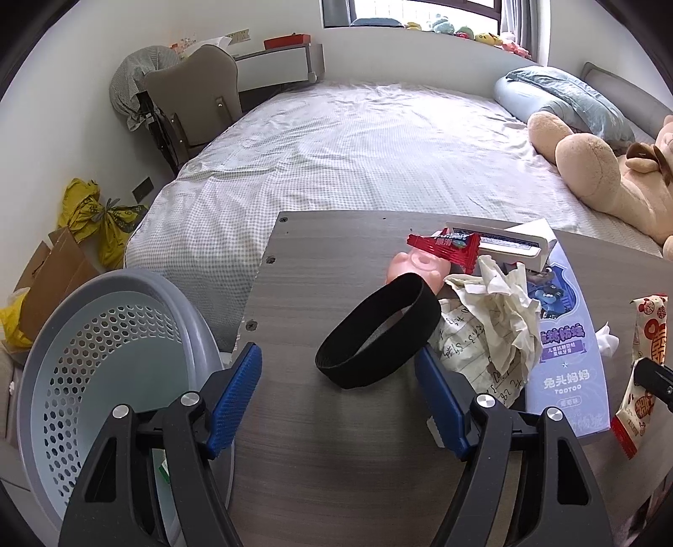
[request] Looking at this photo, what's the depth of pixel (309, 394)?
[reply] 13.3 cm
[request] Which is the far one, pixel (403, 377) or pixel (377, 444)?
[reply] pixel (403, 377)
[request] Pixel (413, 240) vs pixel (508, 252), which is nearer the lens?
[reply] pixel (508, 252)
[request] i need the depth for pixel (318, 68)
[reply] 100.5 cm
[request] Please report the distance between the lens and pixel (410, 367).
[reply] 13.7 cm
